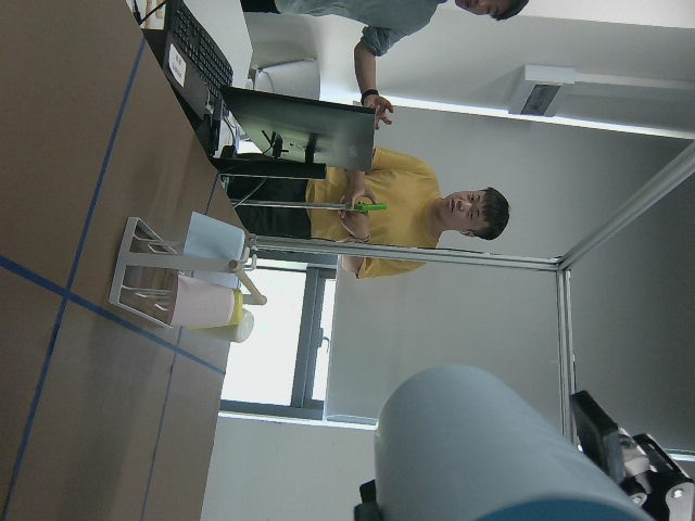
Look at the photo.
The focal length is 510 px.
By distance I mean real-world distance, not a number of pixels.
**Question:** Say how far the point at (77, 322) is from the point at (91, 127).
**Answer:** roughly 24.6 centimetres

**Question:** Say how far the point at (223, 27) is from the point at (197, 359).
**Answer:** roughly 90.8 centimetres

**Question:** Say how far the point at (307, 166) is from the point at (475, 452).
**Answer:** roughly 116.1 centimetres

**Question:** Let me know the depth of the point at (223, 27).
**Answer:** roughly 139.3 centimetres

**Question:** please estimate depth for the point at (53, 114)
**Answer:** roughly 55.6 centimetres

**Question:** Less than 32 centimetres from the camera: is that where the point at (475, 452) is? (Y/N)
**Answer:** Y

